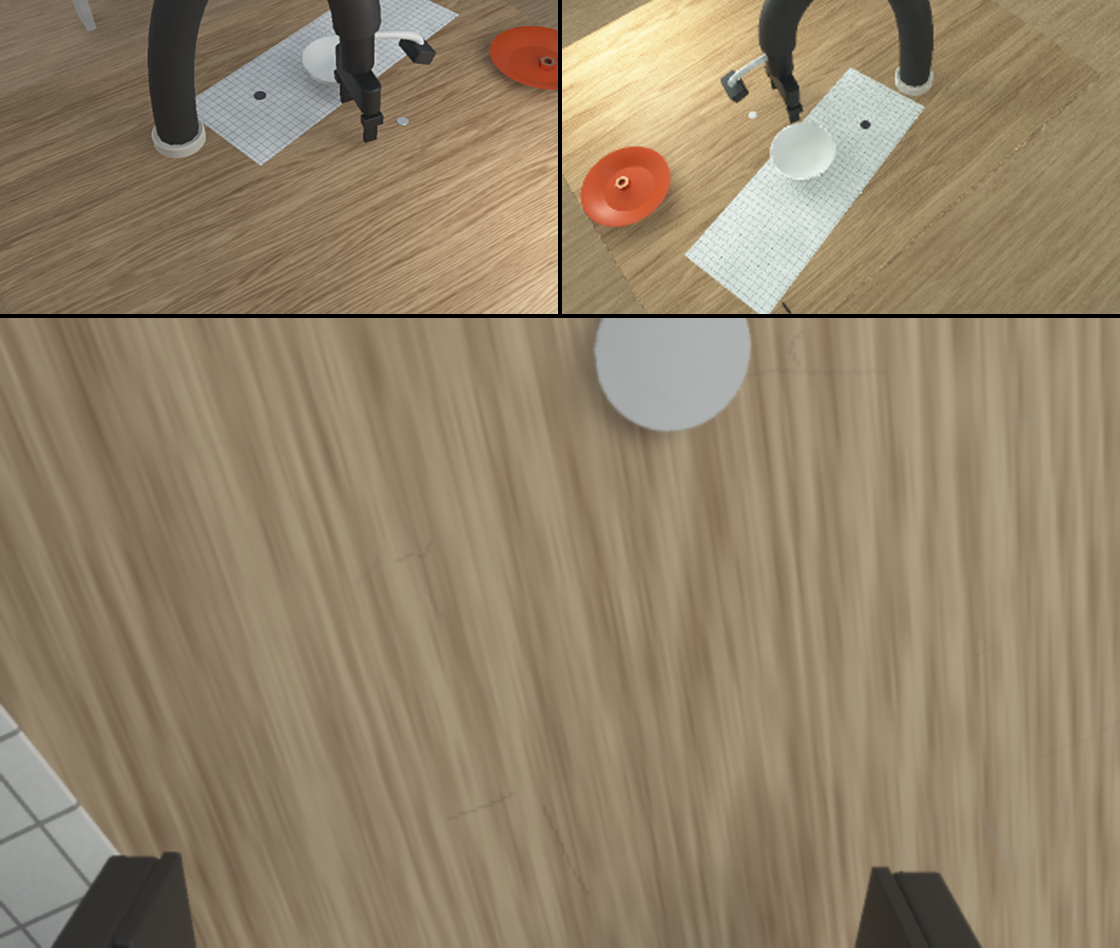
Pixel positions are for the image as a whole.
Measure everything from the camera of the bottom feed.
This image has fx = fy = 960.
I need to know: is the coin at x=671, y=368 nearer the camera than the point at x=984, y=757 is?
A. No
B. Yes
B

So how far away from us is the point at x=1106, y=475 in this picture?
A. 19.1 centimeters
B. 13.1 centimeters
B

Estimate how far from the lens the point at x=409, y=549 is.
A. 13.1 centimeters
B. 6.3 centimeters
A

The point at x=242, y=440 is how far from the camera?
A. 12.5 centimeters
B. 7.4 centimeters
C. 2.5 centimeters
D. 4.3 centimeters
A

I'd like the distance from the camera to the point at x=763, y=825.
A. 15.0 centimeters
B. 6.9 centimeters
A

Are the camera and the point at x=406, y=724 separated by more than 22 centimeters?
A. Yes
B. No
B

